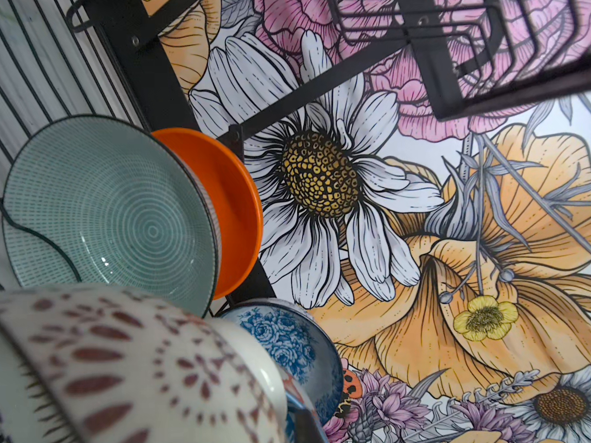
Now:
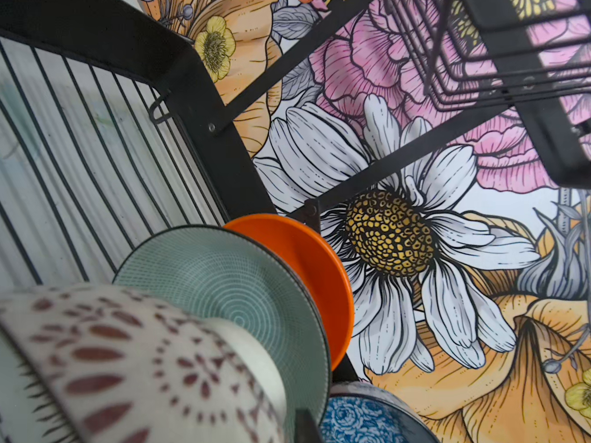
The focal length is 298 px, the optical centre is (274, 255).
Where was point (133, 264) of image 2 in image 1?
[31, 156]
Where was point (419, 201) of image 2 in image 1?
[347, 145]
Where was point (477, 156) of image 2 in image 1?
[399, 104]
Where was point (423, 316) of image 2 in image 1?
[346, 255]
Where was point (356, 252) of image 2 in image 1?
[290, 193]
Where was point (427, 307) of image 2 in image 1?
[350, 246]
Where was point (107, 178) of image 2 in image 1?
[11, 79]
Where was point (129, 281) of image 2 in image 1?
[28, 176]
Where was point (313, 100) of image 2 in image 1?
[253, 31]
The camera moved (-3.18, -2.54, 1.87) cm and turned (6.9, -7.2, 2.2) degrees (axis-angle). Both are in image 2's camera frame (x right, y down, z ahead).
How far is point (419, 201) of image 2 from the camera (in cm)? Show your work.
Match in image 1: (347, 145)
Lens distortion: small, but non-square pixels can throw off triangulation
Estimated depth ≈ 31.3 cm
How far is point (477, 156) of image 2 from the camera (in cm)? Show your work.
Match in image 1: (399, 104)
Lens distortion: small, but non-square pixels can throw off triangulation
Estimated depth ≈ 28.4 cm
